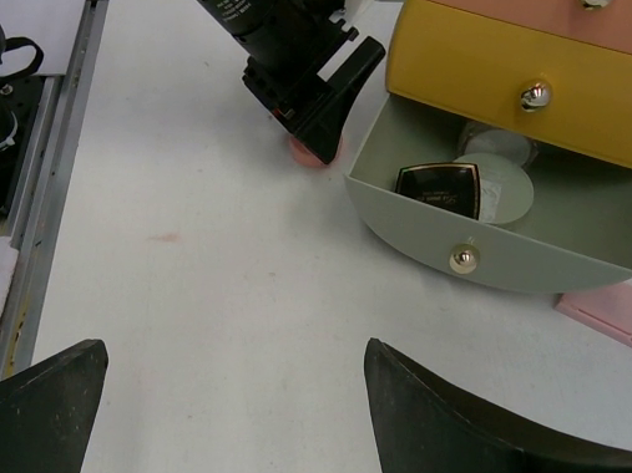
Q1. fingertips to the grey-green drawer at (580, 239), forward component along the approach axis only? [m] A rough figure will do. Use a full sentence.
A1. The axial distance from the jaws to the grey-green drawer at (580, 239) is 0.20 m.

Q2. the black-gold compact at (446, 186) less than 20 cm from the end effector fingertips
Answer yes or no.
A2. No.

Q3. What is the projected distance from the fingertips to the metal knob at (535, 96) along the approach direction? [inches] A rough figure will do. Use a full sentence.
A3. Depth-wise, along the approach, the metal knob at (535, 96) lies in front of the fingers by 10 in.

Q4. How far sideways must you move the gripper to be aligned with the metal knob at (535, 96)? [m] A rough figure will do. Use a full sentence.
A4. With respect to the gripper tips, the lateral displacement of the metal knob at (535, 96) is 0.21 m right.

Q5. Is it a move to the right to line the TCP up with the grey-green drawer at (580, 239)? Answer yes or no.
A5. Yes.

